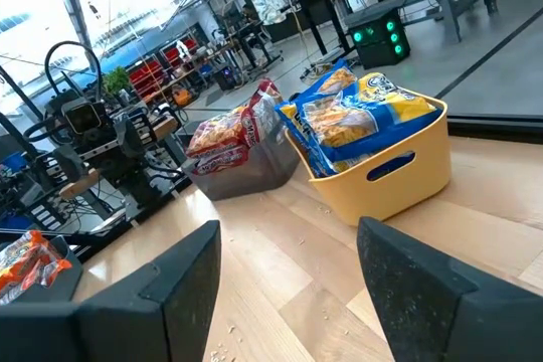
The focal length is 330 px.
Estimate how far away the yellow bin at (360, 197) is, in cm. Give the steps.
Real size: about 13.1 cm
Opposite edges: (312, 184), (448, 139)
Size in the image = sqrt((448 - 312)^2 + (184 - 139)^2) = 143 px
Depth = focal length * real size / size in the image = 330 * 13.1 / 143 = 30.2 cm
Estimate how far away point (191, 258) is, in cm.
7.4
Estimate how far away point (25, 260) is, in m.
0.576
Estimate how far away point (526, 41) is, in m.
2.473
